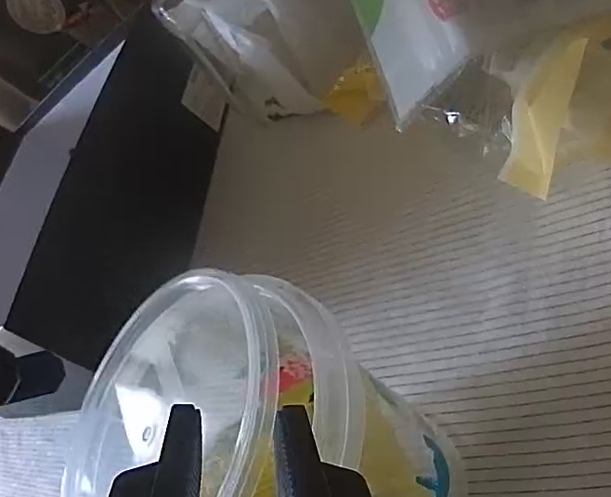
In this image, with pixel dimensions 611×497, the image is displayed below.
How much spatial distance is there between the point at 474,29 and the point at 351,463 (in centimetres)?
18.0

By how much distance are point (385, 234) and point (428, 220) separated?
0.086 feet

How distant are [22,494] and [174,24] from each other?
0.42 meters

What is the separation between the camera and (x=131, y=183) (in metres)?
0.40

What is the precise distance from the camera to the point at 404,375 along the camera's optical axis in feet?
0.84

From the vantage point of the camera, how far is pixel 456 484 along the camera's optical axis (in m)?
0.20

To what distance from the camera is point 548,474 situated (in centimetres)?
18.8

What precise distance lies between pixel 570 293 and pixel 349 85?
192 mm

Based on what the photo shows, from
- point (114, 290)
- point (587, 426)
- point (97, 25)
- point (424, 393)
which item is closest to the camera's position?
point (587, 426)

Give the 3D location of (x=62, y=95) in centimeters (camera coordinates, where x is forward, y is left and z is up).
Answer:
(58.4, 26.8, 17.5)

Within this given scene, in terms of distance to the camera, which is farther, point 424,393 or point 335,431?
point 424,393

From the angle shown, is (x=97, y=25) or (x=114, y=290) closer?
(x=114, y=290)

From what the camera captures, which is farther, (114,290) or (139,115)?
(139,115)

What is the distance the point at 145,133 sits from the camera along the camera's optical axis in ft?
1.40

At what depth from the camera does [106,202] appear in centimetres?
37.8

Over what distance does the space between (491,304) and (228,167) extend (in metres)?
0.28

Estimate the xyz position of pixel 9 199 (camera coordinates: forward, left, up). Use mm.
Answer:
(593, 338, 59)

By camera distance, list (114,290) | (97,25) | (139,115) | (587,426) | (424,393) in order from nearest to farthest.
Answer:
(587,426)
(424,393)
(114,290)
(139,115)
(97,25)

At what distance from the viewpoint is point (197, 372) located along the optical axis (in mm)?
200

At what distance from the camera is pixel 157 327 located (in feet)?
0.68

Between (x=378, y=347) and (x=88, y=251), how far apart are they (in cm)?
20.1

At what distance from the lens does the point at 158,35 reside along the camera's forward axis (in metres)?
0.47

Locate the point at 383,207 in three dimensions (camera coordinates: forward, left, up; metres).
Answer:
(0.319, -0.044, 0.023)
